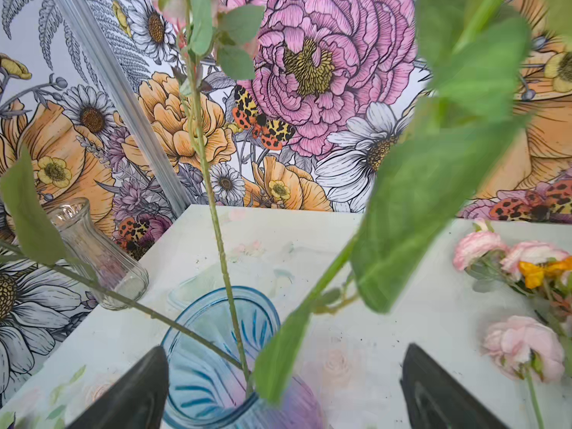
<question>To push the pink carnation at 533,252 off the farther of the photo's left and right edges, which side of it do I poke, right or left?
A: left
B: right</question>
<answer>B</answer>
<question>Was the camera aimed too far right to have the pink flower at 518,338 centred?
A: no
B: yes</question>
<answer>A</answer>
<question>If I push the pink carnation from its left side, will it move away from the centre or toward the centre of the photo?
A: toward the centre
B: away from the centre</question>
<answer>B</answer>
